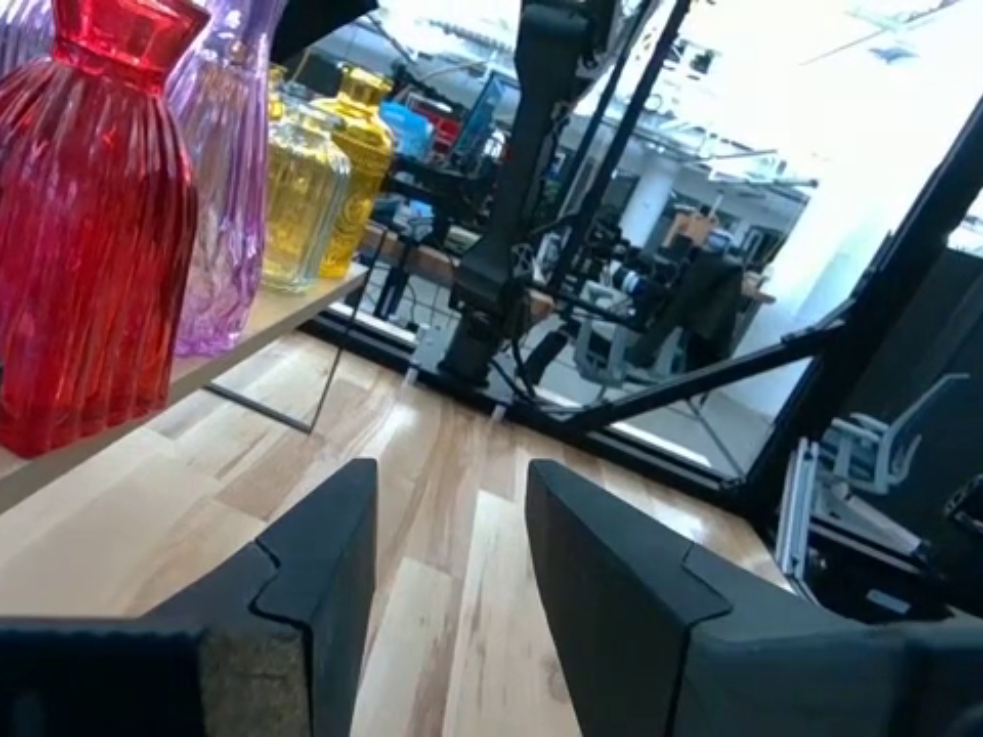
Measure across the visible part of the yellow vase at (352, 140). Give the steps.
True size ≈ 10.7 cm
Edges: (350, 66), (357, 246)
Size in pixels = sqrt((357 - 350)^2 + (246 - 66)^2) = 180 px
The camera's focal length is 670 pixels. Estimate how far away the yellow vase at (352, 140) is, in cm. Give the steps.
Depth = focal length * true size / size in pixels = 670 * 10.7 / 180 = 39.8 cm
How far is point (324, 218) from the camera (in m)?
0.371
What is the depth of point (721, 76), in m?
4.363
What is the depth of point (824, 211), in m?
4.075
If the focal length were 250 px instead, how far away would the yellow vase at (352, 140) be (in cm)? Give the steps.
Depth = focal length * true size / size in pixels = 250 * 10.7 / 180 = 14.9 cm
